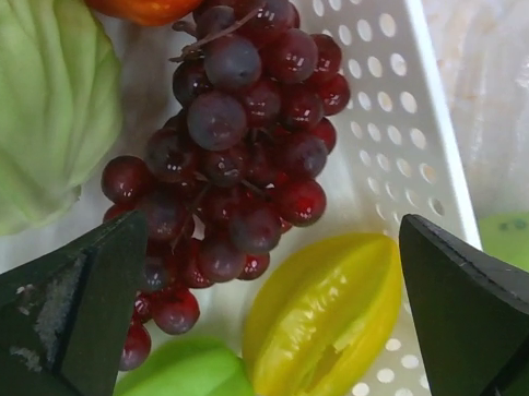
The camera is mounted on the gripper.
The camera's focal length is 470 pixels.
In which lateral direction, left or right, does the dark round fruit located at (218,124) sit relative to the gripper? Format: JSON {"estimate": "left"}
In the direction the fingers point, how far is the dark round fruit located at (218,124) ahead of the jaws? I need it in millimeters. A rough figure will do. Format: JSON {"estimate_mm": 32}
